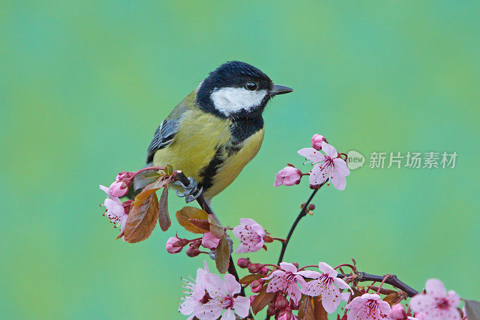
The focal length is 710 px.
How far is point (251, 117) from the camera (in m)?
0.415
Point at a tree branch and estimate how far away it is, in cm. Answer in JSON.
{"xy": [210, 212], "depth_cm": 33.4}
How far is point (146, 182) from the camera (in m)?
0.307
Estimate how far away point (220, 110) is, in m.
0.413
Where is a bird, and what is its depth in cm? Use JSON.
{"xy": [216, 126], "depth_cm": 40.5}
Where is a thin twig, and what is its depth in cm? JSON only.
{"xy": [296, 223], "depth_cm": 31.2}
